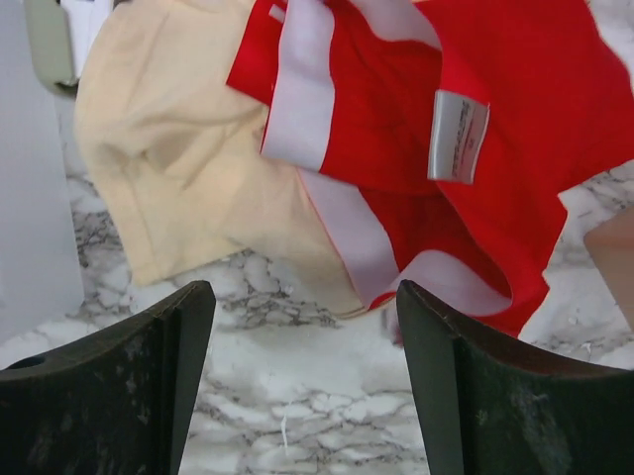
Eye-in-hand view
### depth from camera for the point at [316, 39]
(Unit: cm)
It's about 17.0 centimeters away.

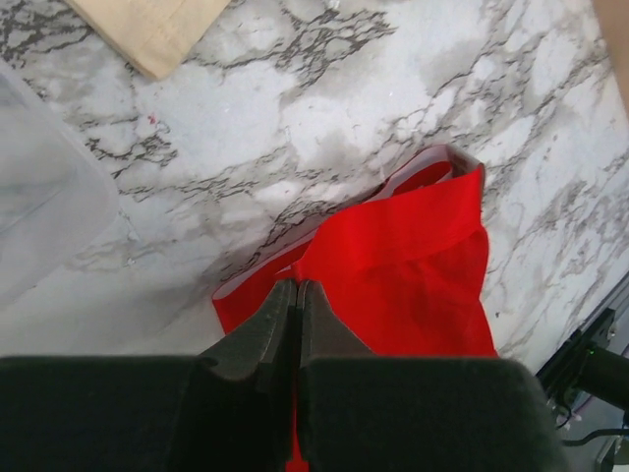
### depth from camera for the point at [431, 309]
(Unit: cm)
It's about 23.4 centimeters away.

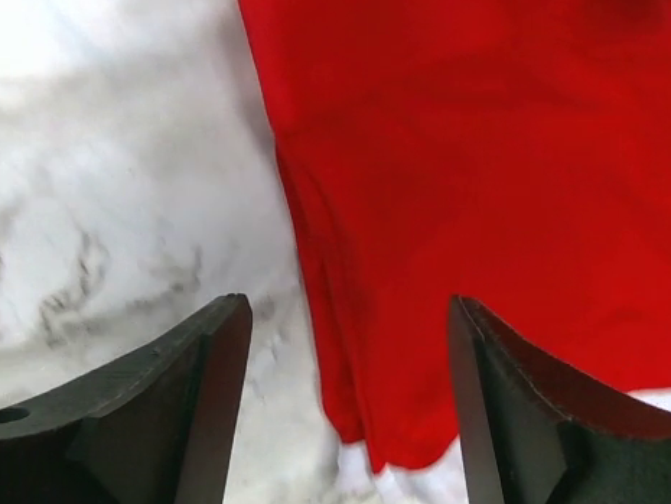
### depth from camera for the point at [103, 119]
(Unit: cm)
It's about 16.2 centimeters away.

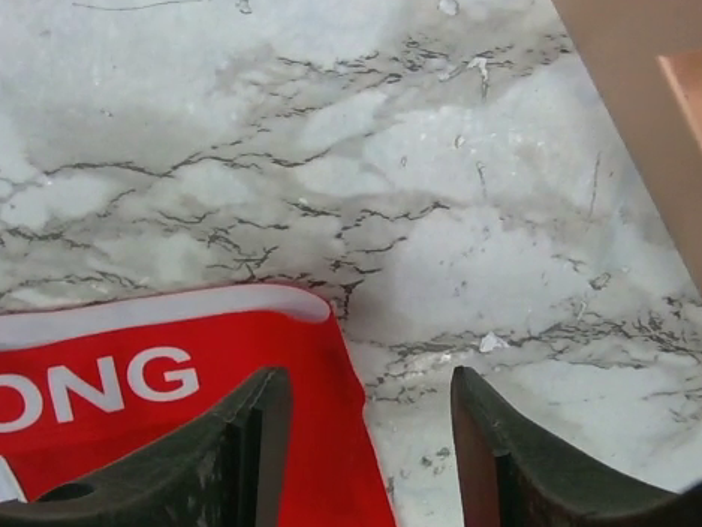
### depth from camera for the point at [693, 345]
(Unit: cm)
It's about 20.5 centimeters away.

